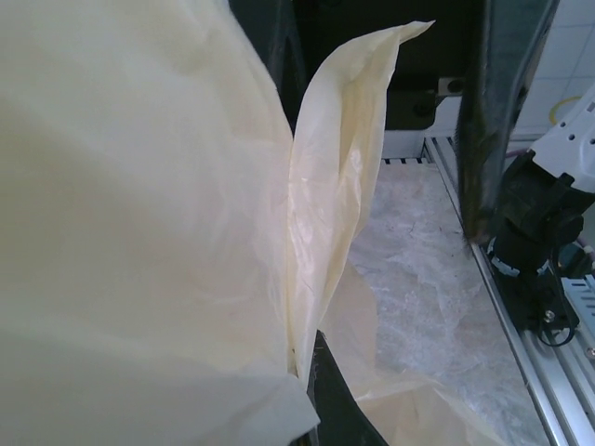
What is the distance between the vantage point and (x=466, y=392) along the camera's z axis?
365 mm

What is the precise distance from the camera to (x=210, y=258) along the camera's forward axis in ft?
0.405

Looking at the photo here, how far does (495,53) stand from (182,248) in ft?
0.346

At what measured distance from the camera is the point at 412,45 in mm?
131

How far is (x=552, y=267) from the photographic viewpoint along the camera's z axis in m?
0.435

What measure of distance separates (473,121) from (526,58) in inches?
0.78

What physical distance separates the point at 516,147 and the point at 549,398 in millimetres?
467

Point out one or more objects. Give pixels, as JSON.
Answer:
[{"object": "cream-yellow plastic bag", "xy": [339, 186]}]

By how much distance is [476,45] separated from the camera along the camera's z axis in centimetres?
9.1

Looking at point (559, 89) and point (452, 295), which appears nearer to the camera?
point (452, 295)

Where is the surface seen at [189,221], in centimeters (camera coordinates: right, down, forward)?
(-3.6, -0.1, 12.1)

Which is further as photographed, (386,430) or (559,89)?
(559,89)

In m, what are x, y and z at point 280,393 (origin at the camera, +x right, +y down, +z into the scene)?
(-0.003, 0.029, 0.063)

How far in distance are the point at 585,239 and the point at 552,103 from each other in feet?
0.941

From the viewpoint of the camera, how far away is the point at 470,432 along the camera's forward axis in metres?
0.338

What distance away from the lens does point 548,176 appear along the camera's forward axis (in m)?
0.373

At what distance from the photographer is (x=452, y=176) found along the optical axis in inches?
24.38

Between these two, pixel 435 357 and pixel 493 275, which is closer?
pixel 435 357
